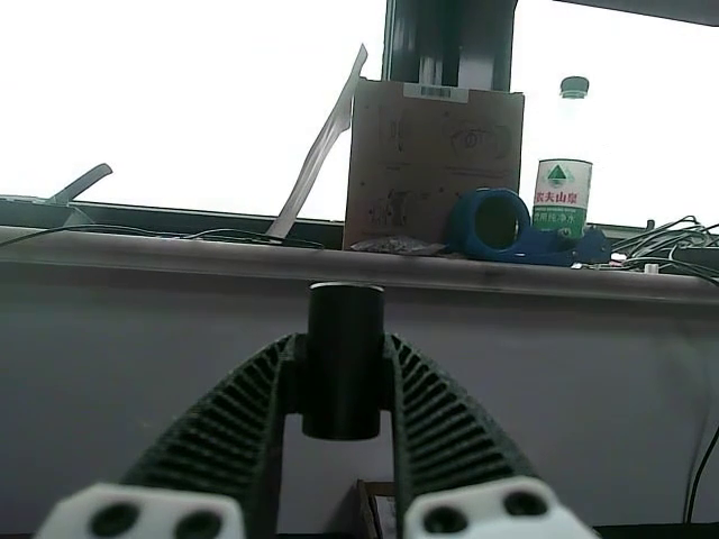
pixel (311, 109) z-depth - 28.7 in.
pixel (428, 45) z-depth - 27.7 in.
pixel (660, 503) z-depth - 21.1 in.
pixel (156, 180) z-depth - 27.5 in.
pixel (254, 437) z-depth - 3.8 in.
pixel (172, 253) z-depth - 17.9 in.
